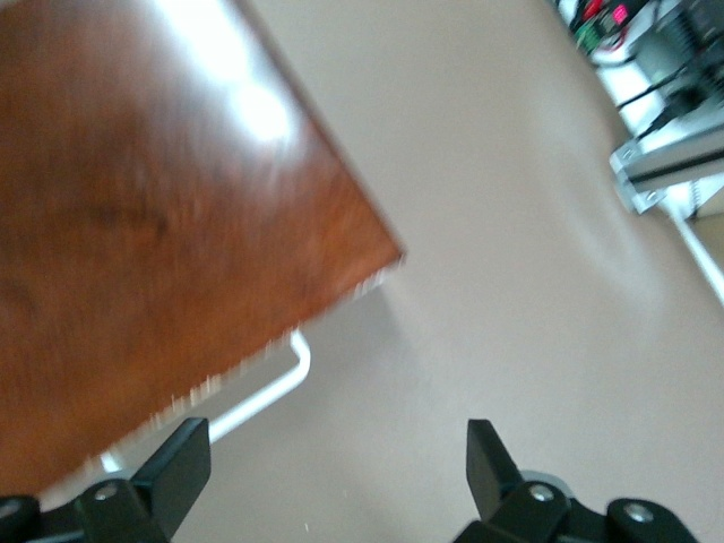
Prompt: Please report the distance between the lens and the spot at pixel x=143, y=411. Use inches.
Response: 10.2 inches.

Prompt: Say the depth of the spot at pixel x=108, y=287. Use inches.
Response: 10.1 inches.

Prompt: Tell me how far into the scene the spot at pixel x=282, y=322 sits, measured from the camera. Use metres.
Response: 0.268 metres.

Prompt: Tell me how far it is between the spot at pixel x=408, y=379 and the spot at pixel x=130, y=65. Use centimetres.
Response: 38.5 centimetres.

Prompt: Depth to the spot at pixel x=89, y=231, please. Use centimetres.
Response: 25.7 centimetres.

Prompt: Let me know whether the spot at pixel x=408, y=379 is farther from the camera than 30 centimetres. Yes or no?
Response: Yes.

